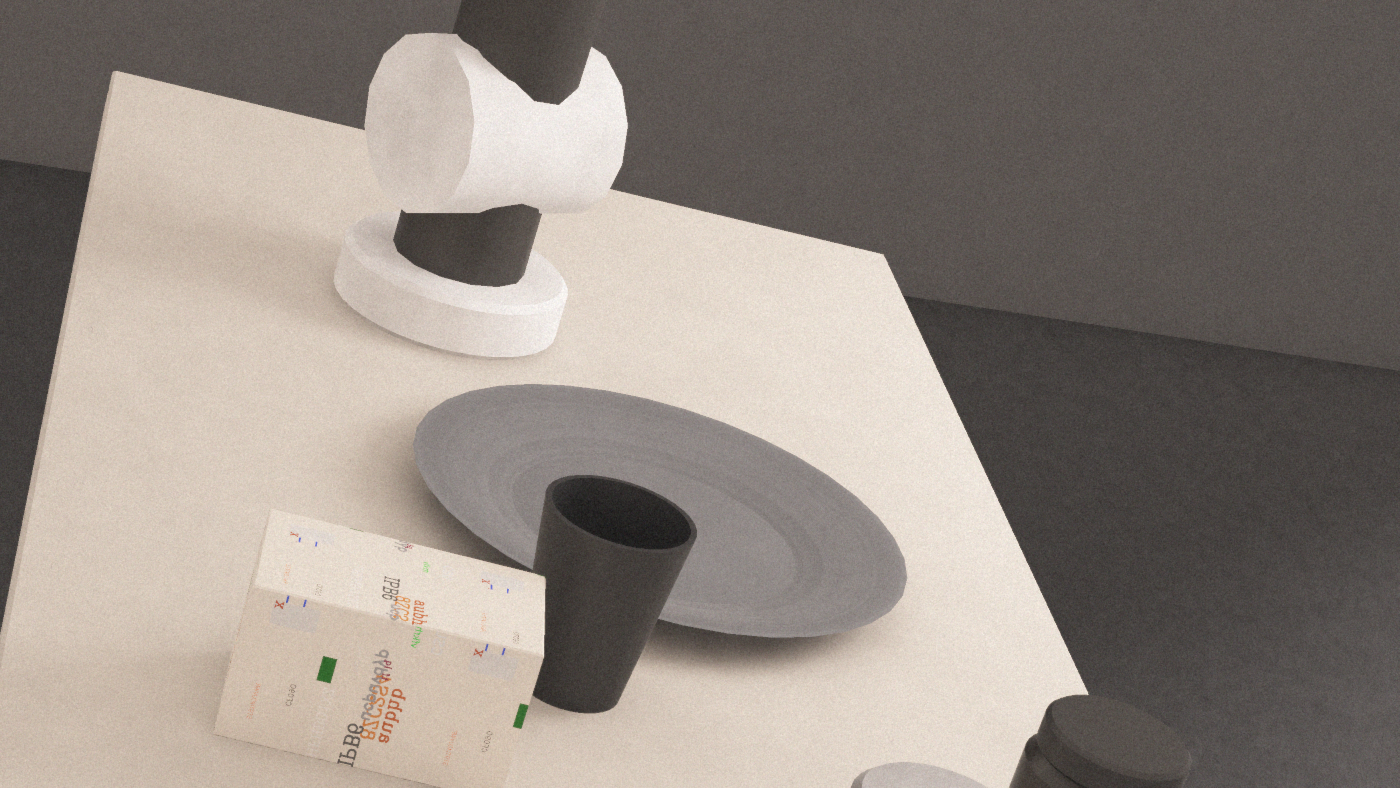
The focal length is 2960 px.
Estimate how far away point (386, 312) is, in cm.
167.8
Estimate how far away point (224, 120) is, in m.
1.928
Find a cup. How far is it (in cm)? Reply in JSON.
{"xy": [603, 584], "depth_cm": 131.3}
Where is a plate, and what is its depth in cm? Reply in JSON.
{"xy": [726, 476], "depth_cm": 162.1}
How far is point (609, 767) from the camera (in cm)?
131.2
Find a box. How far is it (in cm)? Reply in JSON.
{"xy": [383, 655], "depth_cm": 122.7}
